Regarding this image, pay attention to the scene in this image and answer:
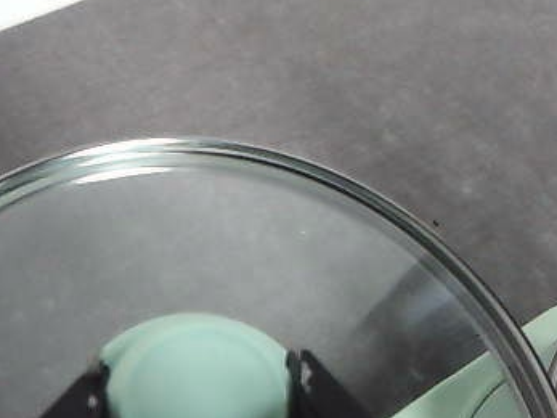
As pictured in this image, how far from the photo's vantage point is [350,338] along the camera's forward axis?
1.386ft

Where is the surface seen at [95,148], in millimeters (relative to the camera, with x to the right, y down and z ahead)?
(-44, -15, 172)

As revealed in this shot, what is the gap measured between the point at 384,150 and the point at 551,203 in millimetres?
117

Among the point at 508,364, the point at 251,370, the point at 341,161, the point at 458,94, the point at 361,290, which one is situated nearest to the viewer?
the point at 251,370

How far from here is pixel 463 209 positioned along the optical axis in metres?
0.507

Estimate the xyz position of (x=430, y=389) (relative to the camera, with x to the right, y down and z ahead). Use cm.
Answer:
(8.2, 9.8, 40.6)

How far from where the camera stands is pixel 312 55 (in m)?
0.557

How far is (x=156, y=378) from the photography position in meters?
0.107

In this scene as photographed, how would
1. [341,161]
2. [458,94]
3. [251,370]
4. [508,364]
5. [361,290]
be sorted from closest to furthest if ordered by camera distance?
1. [251,370]
2. [508,364]
3. [361,290]
4. [341,161]
5. [458,94]

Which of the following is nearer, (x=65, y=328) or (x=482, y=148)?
(x=65, y=328)

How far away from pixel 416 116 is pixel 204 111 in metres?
0.154

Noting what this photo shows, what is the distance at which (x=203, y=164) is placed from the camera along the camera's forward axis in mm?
181

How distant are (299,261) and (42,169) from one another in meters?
0.270

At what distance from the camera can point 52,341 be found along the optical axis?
179 mm

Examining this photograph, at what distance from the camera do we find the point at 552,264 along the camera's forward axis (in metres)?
0.498

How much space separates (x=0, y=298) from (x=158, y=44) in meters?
0.397

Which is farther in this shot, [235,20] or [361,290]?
[235,20]

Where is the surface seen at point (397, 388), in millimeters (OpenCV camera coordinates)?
(64, 98, 407)

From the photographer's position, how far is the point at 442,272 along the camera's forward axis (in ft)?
0.581

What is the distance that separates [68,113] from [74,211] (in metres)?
0.338

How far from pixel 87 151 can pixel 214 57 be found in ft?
1.260

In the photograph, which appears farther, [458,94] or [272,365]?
[458,94]

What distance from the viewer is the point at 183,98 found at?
516mm
